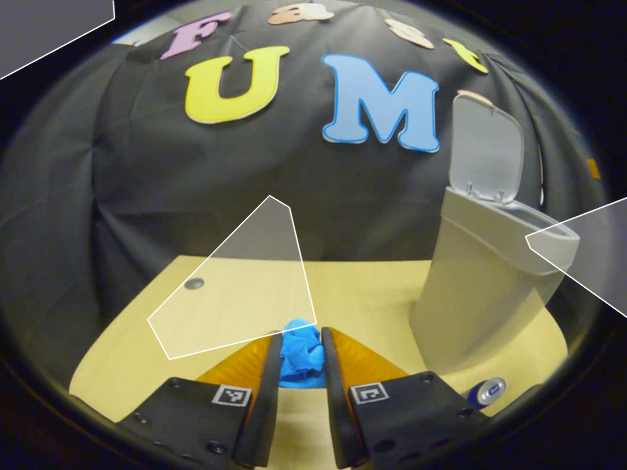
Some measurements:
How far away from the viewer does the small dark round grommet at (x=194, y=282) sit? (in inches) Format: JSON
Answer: {"result_in": 18.7}
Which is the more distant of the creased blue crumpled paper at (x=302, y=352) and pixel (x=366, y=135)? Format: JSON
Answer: {"result": "pixel (x=366, y=135)"}
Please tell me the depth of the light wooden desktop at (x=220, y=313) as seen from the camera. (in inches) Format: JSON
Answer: {"result_in": 15.3}
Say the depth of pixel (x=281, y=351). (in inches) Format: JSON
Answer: {"result_in": 4.2}
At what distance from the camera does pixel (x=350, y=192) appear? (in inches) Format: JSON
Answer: {"result_in": 21.6}
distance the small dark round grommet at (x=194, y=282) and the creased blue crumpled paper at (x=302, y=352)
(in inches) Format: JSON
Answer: {"result_in": 19.2}
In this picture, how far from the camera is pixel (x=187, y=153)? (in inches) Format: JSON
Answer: {"result_in": 19.6}
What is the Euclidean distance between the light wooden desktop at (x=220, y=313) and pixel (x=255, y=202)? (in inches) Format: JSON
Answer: {"result_in": 13.6}
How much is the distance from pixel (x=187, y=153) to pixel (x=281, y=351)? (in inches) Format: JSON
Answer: {"result_in": 25.0}
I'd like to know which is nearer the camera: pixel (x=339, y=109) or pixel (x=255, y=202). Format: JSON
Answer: {"result": "pixel (x=339, y=109)"}
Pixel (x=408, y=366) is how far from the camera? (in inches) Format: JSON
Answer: {"result_in": 10.6}
